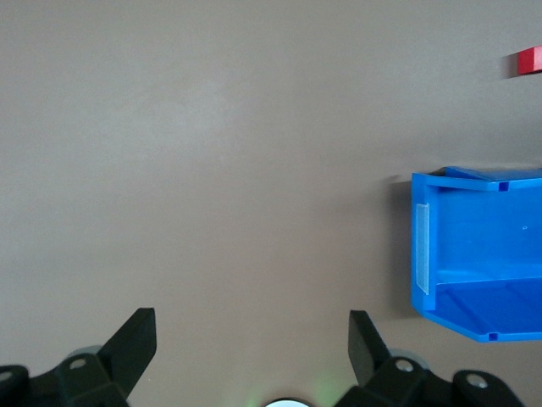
Does the spot at pixel <221, 17> or the spot at pixel <251, 294> sit farther from the camera? Reply in plain English. That would be the spot at pixel <251, 294>.
Which is the far one, the spot at pixel <473, 18> or the spot at pixel <273, 341>? Reply in plain English. The spot at pixel <273, 341> lies farther out.
From where this photo was taken, how far away is the spot at pixel <138, 365>? Reply in plain English. It's about 13.5 cm away.
